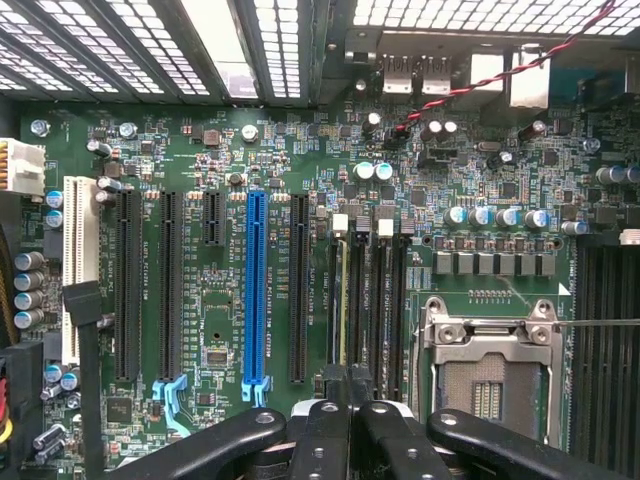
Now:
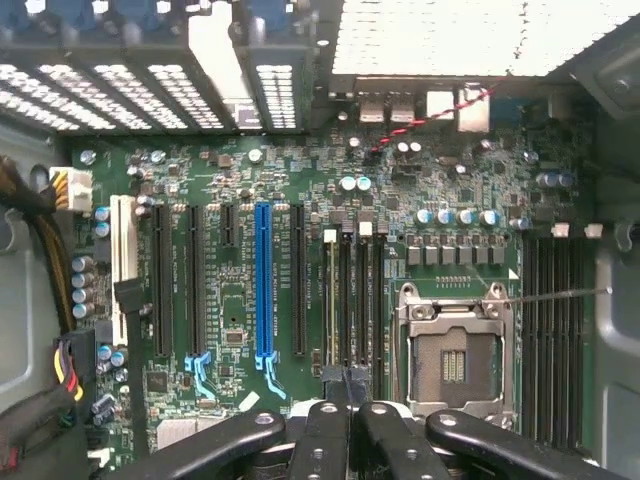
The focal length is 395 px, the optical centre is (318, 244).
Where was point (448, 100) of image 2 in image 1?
[497, 66]
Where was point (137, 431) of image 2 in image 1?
[91, 471]
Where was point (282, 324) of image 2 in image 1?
[277, 343]
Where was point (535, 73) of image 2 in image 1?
[613, 31]
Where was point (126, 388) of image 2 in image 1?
[80, 417]
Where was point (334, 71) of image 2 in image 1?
[355, 20]
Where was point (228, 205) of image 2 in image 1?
[213, 193]
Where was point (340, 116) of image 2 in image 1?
[358, 85]
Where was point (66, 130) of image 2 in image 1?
[11, 90]
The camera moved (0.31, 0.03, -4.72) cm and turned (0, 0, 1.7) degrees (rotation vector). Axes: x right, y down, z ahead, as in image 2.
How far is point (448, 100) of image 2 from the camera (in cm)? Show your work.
Match in image 1: (497, 66)
Lens distortion: small
Corrected for the turn = (497, 66) rotated by (0, 0, -1.7) degrees = (492, 61)
Disparity in x = 492 − 448 = 44 px
Pixels from centre = 492 − 318 = 174 px
Depth = (focal length × move right − pixels from centre × move ahead) / disparity = (395 × 0.31 − 174 × (-4.72)) / 44 = (122.45 − (-821.28)) / 44 = 943.73 / 44 = 21.4 cm
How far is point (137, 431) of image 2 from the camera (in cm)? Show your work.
Match in image 1: (91, 471)
Lens distortion: small
Corrected for the turn = (91, 471) rotated by (0, 0, -1.7) degrees = (98, 478)
Disparity in y = 478 − 431 = 47 px
Pixels from centre = 478 − 244 = 234 px
Depth = (focal length × move down − pixels from centre × move ahead) / disparity = (395 × 0.03 − 234 × (-4.72)) / 47 = (11.85 − (-1104.48)) / 47 = 1116.33 / 47 = 23.8 cm
